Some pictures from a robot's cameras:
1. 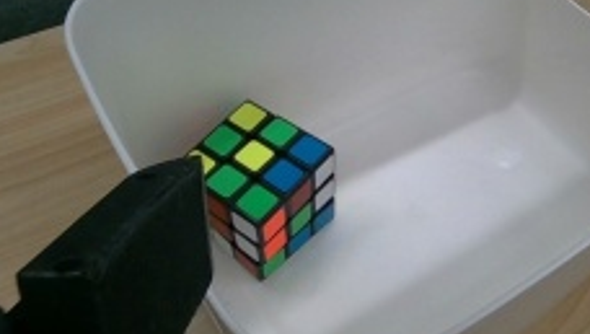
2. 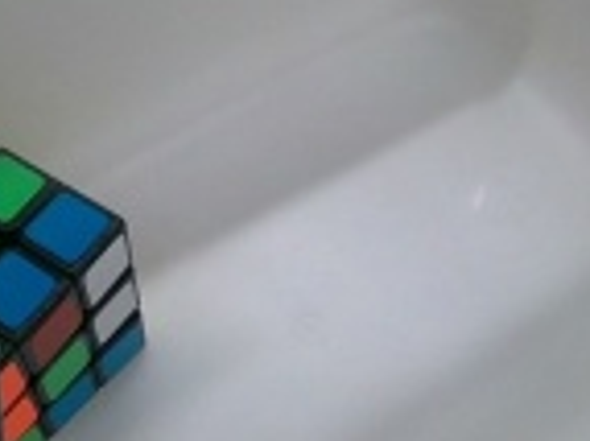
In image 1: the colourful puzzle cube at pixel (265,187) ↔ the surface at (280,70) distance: 7cm.
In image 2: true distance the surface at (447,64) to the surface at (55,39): 14cm.
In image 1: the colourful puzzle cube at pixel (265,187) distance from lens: 26cm.
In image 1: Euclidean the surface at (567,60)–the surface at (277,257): 21cm.
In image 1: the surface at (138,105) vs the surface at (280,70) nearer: The surface at (138,105).
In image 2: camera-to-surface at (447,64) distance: 31cm.
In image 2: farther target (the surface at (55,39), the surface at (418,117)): The surface at (418,117).
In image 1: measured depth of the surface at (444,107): 37cm.
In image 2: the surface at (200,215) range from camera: 27cm.
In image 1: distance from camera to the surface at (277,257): 29cm.
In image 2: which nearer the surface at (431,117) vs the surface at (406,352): The surface at (406,352).
